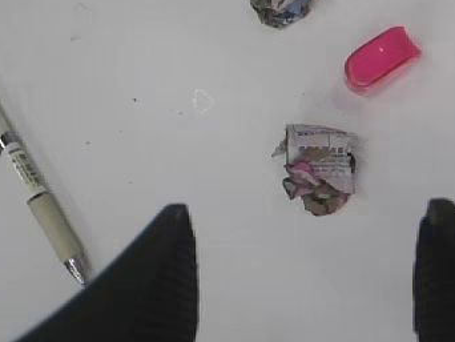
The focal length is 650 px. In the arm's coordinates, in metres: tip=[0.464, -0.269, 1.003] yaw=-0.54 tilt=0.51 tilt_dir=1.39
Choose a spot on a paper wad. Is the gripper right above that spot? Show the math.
Paper wad: at (318, 167)
Spot straight below the gripper: (375, 151)
Offset right in the image ≈ -0.025 m
Offset up in the image ≈ -0.005 m
Image right, in the arm's axes = (cos(yaw), sin(yaw)) = (cos(-0.54), sin(-0.54)) = (0.858, -0.514)
Image up, in the arm's axes = (-sin(yaw), cos(yaw)) = (0.514, 0.858)
Move = offset right * image right + offset up * image up = -0.025 * (0.858, -0.514) + (-0.005) * (0.514, 0.858) = (-0.024, 0.009) m
New position = tip + move = (0.464, -0.269) + (-0.024, 0.009) = (0.440, -0.260) m
Distance to move = sqrt((-0.024)^2 + 0.009^2) = 0.026 m
Lined up (within 0.02 m)? 0.026 >= 0.02, so no
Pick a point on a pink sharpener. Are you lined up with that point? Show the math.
Pink sharpener: at (381, 56)
Spot straight below the gripper: (375, 151)
Offset right in the image ≈ 0.006 m
Offset up in the image ≈ 0.047 m
Image right, in the arm's axes = (cos(yaw), sin(yaw)) = (cos(-0.54), sin(-0.54)) = (0.858, -0.514)
Image up, in the arm's axes = (-sin(yaw), cos(yaw)) = (0.514, 0.858)
Move = offset right * image right + offset up * image up = 0.006 * (0.858, -0.514) + 0.047 * (0.514, 0.858) = (0.029, 0.037) m
New position = tip + move = (0.464, -0.269) + (0.029, 0.037) = (0.493, -0.232) m
Distance to move = sqrt(0.029^2 + 0.037^2) = 0.047 m
Lined up (within 0.02 m)? 0.047 >= 0.02, so no
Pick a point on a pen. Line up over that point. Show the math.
Pen: at (19, 169)
Spot straight below the gripper: (375, 151)
Offset right in the image ≈ -0.195 m
Offset up in the image ≈ -0.010 m
Image right, in the arm's axes = (cos(yaw), sin(yaw)) = (cos(-0.54), sin(-0.54)) = (0.858, -0.514)
Image up, in the arm's axes = (-sin(yaw), cos(yaw)) = (0.514, 0.858)
Move = offset right * image right + offset up * image up = -0.195 * (0.858, -0.514) + (-0.010) * (0.514, 0.858) = (-0.172, 0.092) m
New position = tip + move = (0.464, -0.269) + (-0.172, 0.092) = (0.292, -0.177) m
Distance to move = sqrt((-0.172)^2 + 0.092^2) = 0.195 m
Lined up to begin with (within 0.02 m)? 0.195 >= 0.02, so no
